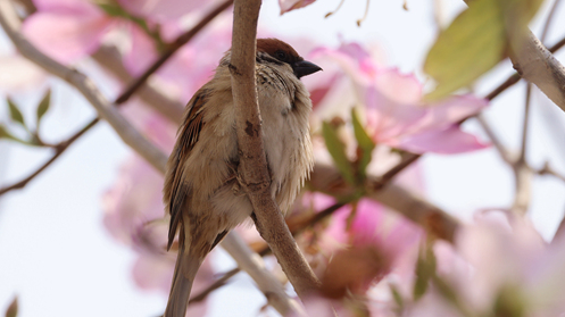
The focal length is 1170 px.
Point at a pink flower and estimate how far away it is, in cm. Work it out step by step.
Location: (399, 105)
Endpoints: (310, 55), (479, 148)
Span in pixels = √((479 − 310)² + (148 − 55)²) = 193 px
Physical span ≈ 8.2 cm
Depth = focal length × physical span / span in pixels = 1170 × 8.2 / 193 = 49.7 cm
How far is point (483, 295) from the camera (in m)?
0.281
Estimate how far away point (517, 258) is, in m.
0.283
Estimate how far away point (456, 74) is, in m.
0.280
